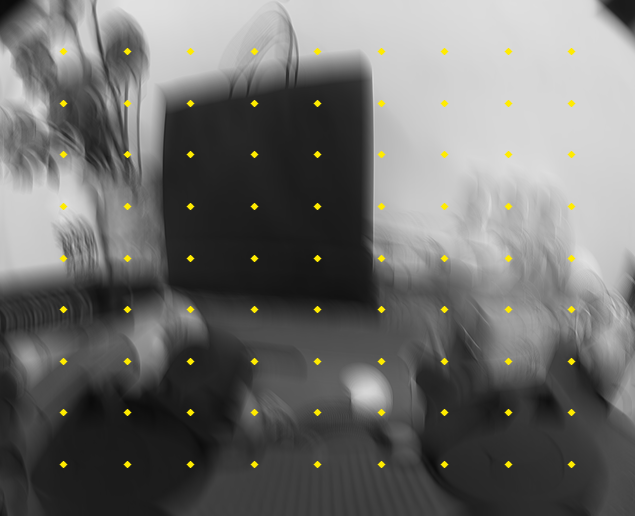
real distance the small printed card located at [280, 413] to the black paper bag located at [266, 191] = 22.1 cm
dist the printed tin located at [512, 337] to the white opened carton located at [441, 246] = 14.0 cm
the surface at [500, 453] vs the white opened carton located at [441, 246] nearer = the surface at [500, 453]
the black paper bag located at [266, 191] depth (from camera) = 29.4 cm
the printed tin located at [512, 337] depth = 28.0 cm
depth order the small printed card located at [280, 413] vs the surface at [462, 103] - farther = the surface at [462, 103]
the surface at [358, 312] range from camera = 32.2 cm
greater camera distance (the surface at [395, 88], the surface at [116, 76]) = the surface at [395, 88]
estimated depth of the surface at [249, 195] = 30.0 cm
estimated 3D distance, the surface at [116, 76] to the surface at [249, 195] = 22.3 cm
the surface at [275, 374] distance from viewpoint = 32.3 cm
